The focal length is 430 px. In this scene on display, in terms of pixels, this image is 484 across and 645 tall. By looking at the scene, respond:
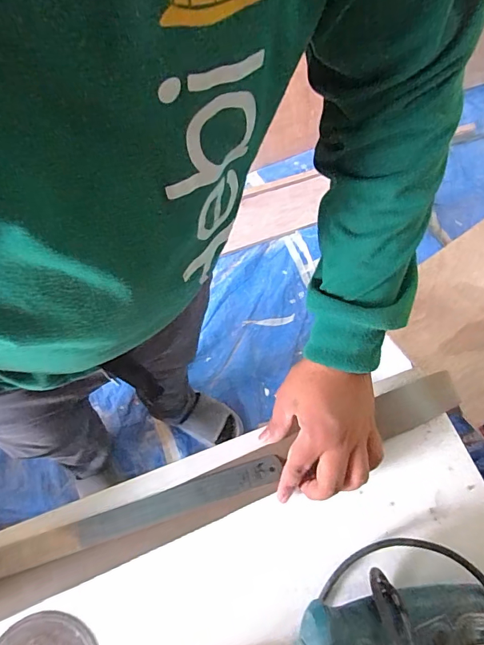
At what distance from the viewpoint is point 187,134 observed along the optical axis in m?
0.25

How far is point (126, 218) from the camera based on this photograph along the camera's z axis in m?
0.25

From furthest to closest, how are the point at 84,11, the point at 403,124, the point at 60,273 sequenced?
the point at 403,124
the point at 60,273
the point at 84,11

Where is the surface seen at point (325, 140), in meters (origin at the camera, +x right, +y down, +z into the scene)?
(0.073, -0.156, 0.372)

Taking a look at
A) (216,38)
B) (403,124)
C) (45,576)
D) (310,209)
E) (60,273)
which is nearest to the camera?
(216,38)

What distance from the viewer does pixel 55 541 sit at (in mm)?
416

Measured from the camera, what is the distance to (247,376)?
1.28m

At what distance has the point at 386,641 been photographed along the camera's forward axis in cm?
30.5

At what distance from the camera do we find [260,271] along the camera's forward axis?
4.641 feet

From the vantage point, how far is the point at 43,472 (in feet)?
3.84

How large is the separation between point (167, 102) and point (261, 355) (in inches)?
44.07

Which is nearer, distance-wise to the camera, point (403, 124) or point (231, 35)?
point (231, 35)

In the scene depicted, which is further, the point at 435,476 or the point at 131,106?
the point at 435,476

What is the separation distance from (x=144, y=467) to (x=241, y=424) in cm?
28.2

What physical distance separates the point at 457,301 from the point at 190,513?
2.320 ft

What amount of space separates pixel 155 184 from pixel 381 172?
0.18m

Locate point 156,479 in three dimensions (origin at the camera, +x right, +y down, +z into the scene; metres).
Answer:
(-0.084, 0.157, 0.432)

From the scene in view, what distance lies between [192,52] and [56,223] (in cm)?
10.3

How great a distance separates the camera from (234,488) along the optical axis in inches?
16.50

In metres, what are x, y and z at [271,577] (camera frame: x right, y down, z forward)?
(0.029, 0.240, 0.399)

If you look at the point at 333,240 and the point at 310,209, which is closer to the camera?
the point at 333,240

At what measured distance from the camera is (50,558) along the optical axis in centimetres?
41.1

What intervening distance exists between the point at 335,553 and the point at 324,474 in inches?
3.54
